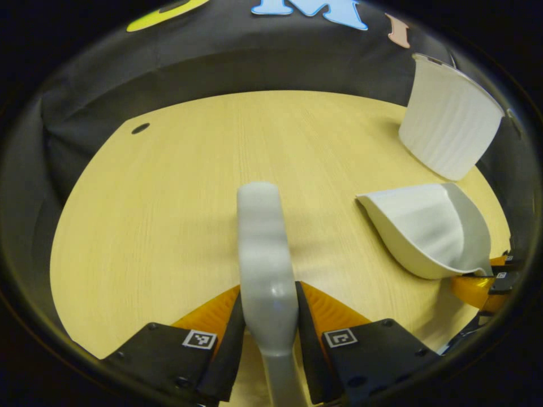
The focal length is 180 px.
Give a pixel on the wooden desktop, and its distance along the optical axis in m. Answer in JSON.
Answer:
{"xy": [162, 215], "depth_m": 0.212}

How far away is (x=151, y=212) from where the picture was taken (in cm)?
21.4

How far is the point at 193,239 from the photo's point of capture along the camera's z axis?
19.3 cm

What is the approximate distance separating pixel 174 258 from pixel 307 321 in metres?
0.167

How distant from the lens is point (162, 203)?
0.222 meters

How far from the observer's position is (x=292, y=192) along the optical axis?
23.4 cm

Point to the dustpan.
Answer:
(422, 226)

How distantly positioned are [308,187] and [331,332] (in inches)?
7.98

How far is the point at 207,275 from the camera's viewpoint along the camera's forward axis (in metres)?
0.169

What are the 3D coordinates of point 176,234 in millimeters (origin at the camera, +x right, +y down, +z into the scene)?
(-116, 43, 196)

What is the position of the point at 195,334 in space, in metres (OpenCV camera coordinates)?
(-0.033, 0.066, 0.054)

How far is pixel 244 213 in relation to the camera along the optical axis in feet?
0.407

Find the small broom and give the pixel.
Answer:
(263, 243)

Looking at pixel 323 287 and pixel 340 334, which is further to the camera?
pixel 323 287

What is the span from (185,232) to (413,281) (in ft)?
0.965

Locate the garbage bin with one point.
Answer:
[447,124]

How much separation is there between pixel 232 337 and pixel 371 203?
217 millimetres

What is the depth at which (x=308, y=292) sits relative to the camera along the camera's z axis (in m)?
0.106

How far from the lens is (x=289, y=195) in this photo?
0.230 metres
